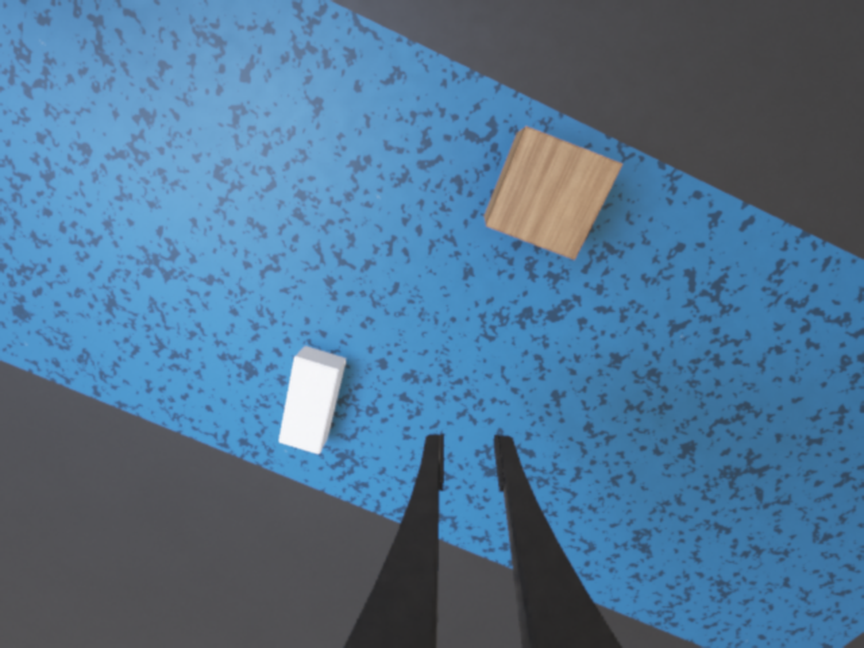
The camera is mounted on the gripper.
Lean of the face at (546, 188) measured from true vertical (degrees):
90
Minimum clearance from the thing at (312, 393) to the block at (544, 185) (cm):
10.5
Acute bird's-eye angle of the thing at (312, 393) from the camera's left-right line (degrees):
74
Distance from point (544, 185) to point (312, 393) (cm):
15.2
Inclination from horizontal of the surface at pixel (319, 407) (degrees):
0
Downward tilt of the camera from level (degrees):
68
